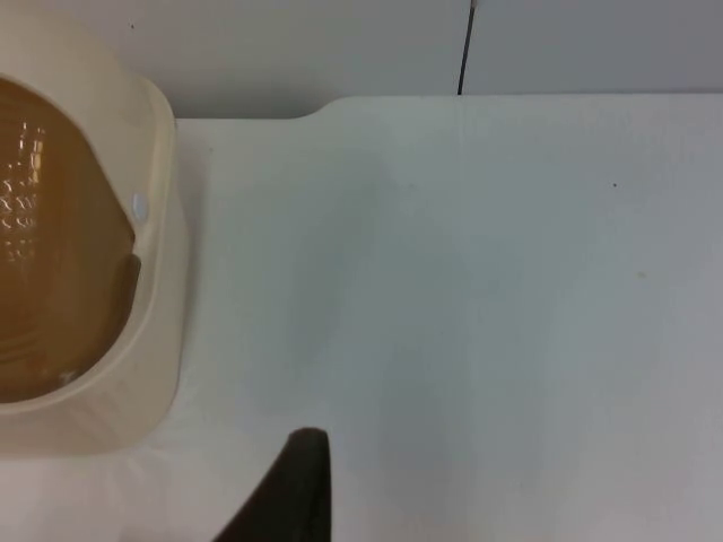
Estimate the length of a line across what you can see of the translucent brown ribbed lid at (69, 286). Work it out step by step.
Physical size ≈ 13.9 cm
Edges: (69, 120), (69, 381)
Size in pixels = 381 − 120 = 261 px
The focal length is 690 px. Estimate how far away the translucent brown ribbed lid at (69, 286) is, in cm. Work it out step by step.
Depth = focal length × physical size / size in pixels = 690 × 13.9 / 261 = 36.7 cm
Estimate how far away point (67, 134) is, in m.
0.365
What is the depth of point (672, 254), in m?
0.577
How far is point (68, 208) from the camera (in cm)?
35.9
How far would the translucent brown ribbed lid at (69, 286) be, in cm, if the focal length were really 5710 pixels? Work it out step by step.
Depth = focal length × physical size / size in pixels = 5710 × 13.9 / 261 = 304.1 cm
